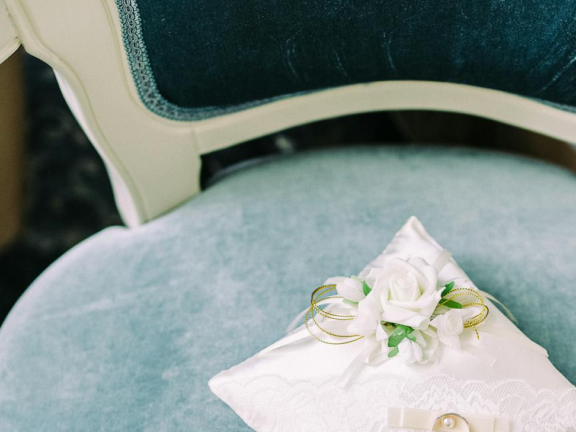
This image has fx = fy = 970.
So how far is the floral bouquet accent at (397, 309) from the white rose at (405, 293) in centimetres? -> 1.1 cm
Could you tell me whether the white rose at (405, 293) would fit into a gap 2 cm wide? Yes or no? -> no
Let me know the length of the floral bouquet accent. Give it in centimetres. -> 10.0 cm
